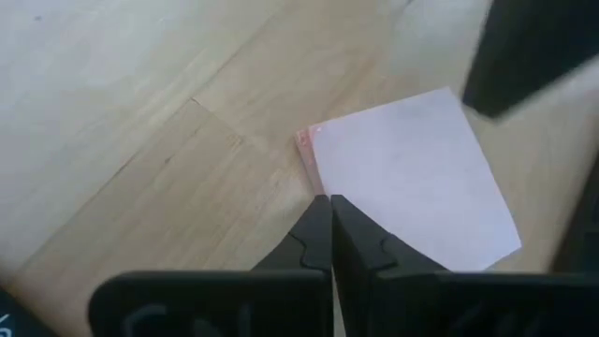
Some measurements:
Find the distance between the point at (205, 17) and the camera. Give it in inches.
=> About 4.0 inches.
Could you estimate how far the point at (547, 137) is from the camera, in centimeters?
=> About 12.9 centimeters.
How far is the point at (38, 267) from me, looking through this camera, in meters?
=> About 0.077 meters.
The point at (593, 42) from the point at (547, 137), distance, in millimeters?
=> About 71 millimeters.
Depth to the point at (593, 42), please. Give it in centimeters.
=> About 7.1 centimeters.
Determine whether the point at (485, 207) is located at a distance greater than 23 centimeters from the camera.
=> No.
